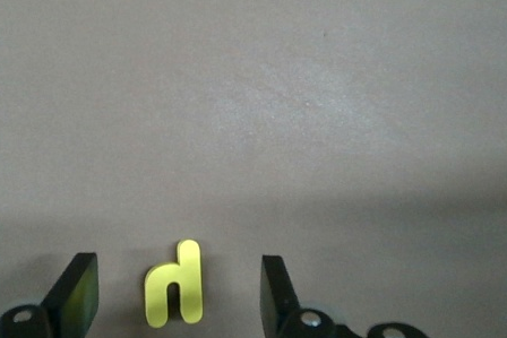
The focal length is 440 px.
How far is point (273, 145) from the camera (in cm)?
20.1
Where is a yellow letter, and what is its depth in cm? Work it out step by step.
Position in the image: (183, 273)
Opposite edges: (145, 283), (200, 283)
Size in the image = 200 - 145 = 55 px
Physical size ~ 2.2 cm
Distance from the camera = focal length * physical size / size in the image = 440 * 2.2 / 55 = 17.6 cm
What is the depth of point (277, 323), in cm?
12.1
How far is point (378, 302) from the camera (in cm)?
20.2
